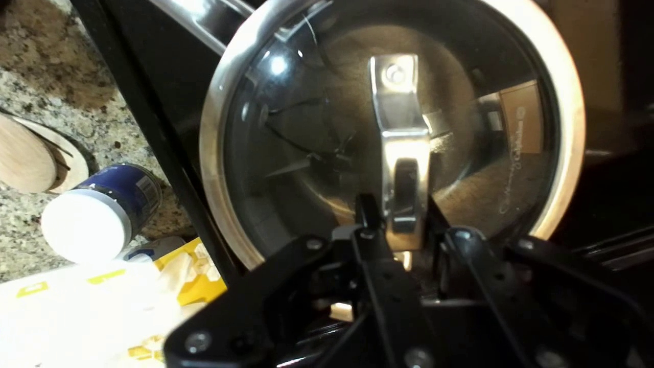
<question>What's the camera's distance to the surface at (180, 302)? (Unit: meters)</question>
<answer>The surface at (180, 302) is at a depth of 0.361 m.</answer>
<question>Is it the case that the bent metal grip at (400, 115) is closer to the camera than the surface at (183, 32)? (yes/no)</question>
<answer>Yes</answer>
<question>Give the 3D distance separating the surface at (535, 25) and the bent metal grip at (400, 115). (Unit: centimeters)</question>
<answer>The real-world distance between the surface at (535, 25) and the bent metal grip at (400, 115) is approximately 7.6 cm.</answer>
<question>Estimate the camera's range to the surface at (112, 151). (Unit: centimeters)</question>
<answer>The surface at (112, 151) sits 36.4 cm from the camera.</answer>
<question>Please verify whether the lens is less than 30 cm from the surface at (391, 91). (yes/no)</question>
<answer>Yes</answer>
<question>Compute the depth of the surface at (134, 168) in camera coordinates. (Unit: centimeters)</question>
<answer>The distance between the lens and the surface at (134, 168) is 36.0 cm.</answer>
